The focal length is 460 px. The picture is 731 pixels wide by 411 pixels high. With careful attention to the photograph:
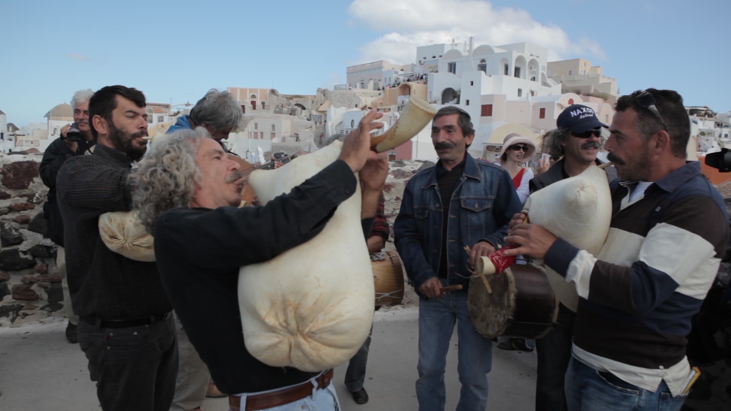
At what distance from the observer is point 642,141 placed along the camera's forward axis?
186cm

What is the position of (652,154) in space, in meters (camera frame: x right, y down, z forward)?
(1.16, -0.21, 1.85)

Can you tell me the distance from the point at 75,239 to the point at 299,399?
1473 millimetres

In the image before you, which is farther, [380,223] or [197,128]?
[380,223]

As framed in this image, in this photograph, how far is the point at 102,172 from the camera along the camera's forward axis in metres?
2.18

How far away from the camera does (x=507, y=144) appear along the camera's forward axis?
4.35 metres

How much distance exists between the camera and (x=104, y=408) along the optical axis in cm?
224

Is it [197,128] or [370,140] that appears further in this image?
[197,128]

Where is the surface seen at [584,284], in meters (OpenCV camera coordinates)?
(0.85, 0.30, 1.76)

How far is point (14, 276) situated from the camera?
4.45 meters

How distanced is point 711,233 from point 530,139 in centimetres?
293

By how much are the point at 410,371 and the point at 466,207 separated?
1.71 meters

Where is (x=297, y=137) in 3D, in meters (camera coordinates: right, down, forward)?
(-7.12, -7.08, 47.88)

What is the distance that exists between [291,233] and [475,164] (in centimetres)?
213

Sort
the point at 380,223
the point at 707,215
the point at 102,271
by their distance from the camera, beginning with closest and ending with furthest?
the point at 707,215
the point at 102,271
the point at 380,223

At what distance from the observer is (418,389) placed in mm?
2973

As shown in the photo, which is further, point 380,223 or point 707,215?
point 380,223

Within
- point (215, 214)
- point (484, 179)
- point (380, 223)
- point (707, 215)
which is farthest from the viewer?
point (380, 223)

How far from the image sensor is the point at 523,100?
42094 mm

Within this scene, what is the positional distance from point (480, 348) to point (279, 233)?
6.83ft

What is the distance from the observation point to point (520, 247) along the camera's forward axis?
1925 millimetres

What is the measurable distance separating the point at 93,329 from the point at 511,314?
2.16 metres

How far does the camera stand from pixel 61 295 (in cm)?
447
